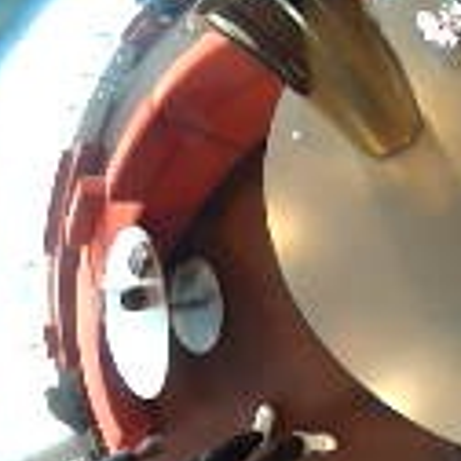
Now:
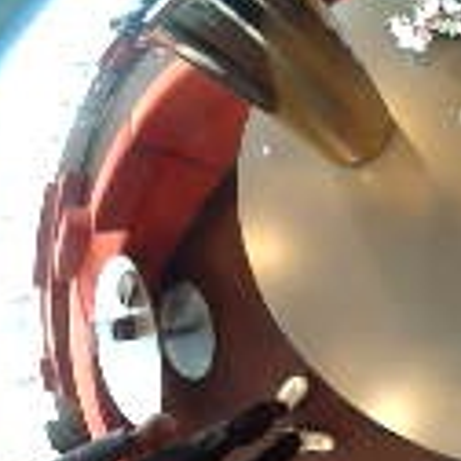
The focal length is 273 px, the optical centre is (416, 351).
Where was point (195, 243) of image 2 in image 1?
[210, 218]
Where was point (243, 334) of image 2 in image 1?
[249, 310]
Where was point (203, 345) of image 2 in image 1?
[210, 319]
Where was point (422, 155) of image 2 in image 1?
[448, 152]
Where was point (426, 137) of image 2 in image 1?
[453, 135]
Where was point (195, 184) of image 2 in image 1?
[214, 160]
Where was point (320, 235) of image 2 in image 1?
[343, 221]
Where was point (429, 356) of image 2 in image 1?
[439, 343]
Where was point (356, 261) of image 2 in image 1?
[377, 248]
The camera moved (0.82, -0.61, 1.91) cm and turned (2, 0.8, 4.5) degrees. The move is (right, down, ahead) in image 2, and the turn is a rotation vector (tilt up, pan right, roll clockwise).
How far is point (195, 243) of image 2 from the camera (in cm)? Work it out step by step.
In image 1: (210, 218)
Lens distortion: too large to triangulate
Depth ≈ 132.5 cm
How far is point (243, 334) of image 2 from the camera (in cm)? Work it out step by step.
In image 1: (249, 310)
Lens distortion: too large to triangulate
Depth ≈ 135.3 cm
